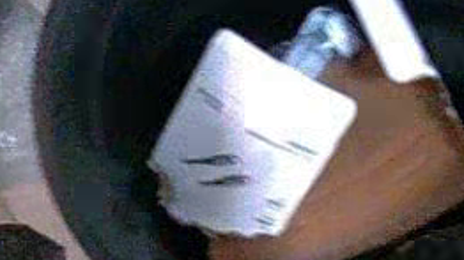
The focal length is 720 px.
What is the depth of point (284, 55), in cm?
46.8
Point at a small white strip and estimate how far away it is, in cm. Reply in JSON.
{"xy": [385, 16], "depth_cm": 40.6}
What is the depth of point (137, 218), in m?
0.432
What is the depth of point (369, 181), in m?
0.438
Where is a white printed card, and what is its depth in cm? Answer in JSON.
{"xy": [252, 135], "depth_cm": 42.6}
